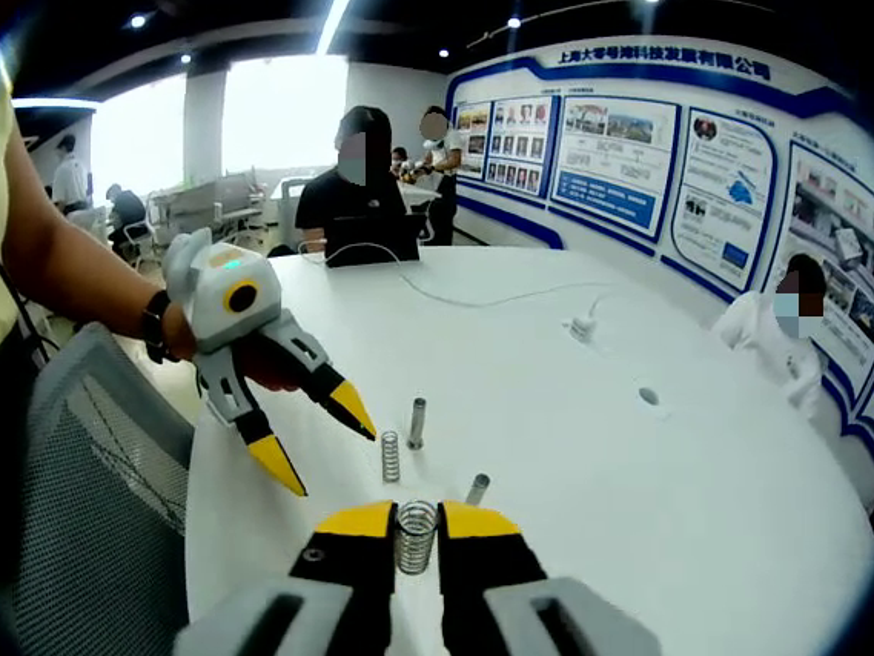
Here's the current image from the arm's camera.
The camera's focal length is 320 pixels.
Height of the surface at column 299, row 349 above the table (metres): 0.110
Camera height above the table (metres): 0.252
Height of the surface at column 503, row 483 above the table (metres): 0.000
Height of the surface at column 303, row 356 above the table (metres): 0.107
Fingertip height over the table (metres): 0.132
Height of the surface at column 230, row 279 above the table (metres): 0.178
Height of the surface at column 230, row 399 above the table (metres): 0.101
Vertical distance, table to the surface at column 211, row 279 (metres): 0.182
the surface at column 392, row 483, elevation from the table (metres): 0.000
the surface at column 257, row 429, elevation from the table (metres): 0.088
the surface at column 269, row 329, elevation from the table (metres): 0.122
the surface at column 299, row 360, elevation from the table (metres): 0.106
